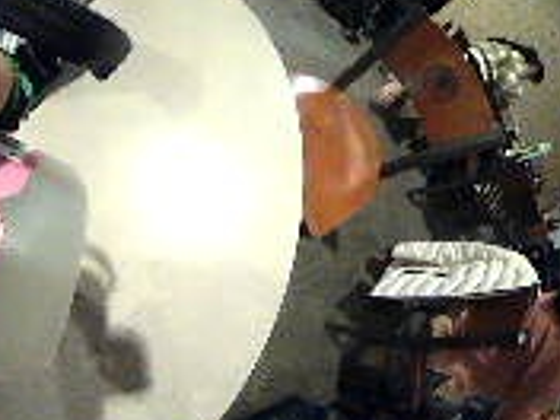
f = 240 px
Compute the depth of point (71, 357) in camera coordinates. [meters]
0.094 m
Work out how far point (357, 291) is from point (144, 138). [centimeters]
125.0 cm
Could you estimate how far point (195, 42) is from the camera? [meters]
0.181 m
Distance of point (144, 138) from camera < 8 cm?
no
